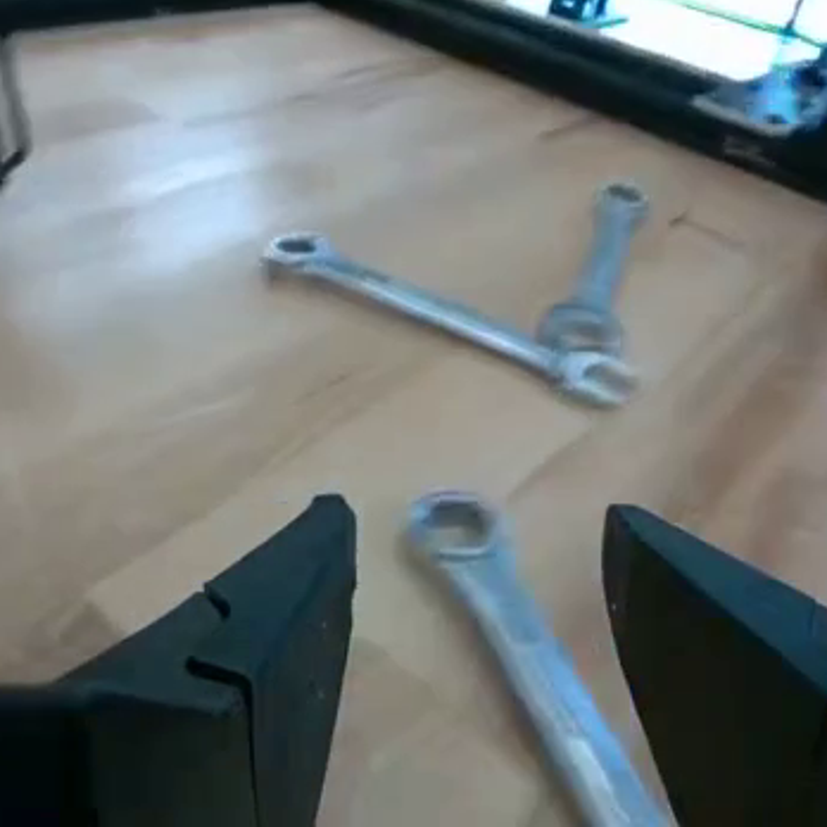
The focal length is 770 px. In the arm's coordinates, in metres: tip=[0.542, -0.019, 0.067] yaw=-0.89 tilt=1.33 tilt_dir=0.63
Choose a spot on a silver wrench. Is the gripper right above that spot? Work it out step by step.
Silver wrench: pixel (578, 326)
Going straight down, the gripper lands at: (404, 757)
Error right in the image ~ 0.056 m
Error up in the image ~ 0.153 m
Image right, in the arm's axes = (cos(yaw), sin(yaw)) = (cos(-0.89), sin(-0.89)) = (0.629, -0.777)
Image up, in the arm's axes = (-sin(yaw), cos(yaw)) = (0.777, 0.629)
Move = error right * image right + error up * image up = 0.056 * (0.629, -0.777) + 0.153 * (0.777, 0.629) = (0.154, 0.053) m
New position = tip + move = (0.542, -0.019) + (0.154, 0.053) = (0.696, 0.034) m
Length of the move = sqrt(0.154**2 + 0.053**2) = 0.163 m
Lined up (within 0.02 m)? 0.163 >= 0.02, so no
